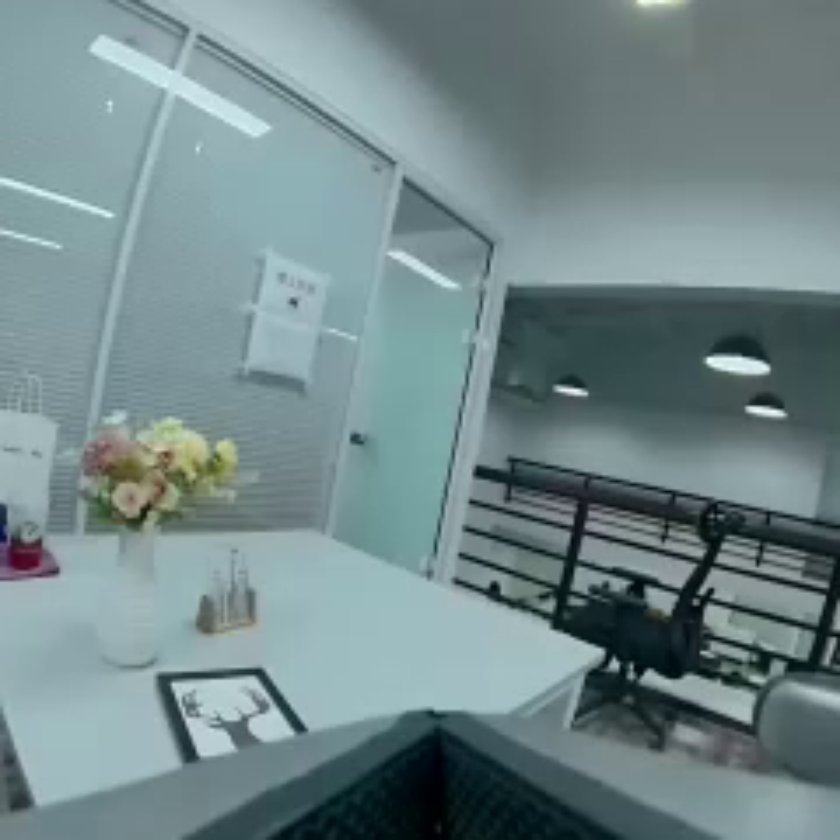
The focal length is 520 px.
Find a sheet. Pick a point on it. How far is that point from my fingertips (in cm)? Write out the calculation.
Where the fingertips would meet: at (468, 686), depth ~ 11.0 cm
Sheet: at (285, 309), depth ~ 201.8 cm
Ahead = object depth - fingertip depth = 201.8 - 11.0 = 190.8 cm
Right of the fingertips ~ -59.2 cm
Down from the fingertips ~ -59.5 cm
Distance = sqrt(ahead**2 + right**2 + down**2) = sqrt(190.8**2 + (-59.2)**2 + (-59.5)**2) = 208.4 cm
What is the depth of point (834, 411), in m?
5.04
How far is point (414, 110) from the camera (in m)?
2.35
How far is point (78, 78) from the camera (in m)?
1.24
